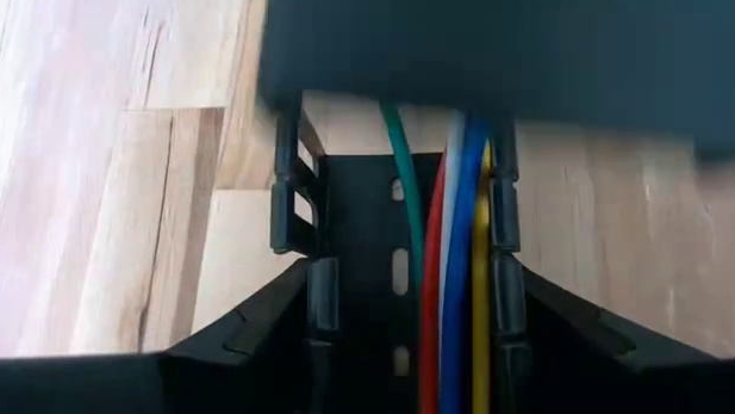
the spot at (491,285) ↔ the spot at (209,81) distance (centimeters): 9.6
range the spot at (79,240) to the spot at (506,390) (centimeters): 12.0
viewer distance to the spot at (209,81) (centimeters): 11.3
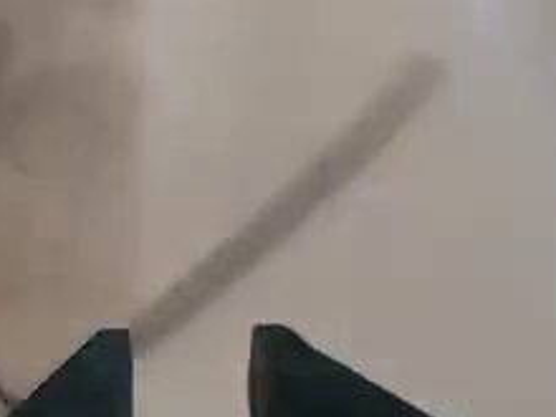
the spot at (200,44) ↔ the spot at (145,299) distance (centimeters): 7.2
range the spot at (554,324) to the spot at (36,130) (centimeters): 12.1
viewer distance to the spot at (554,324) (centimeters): 17.4
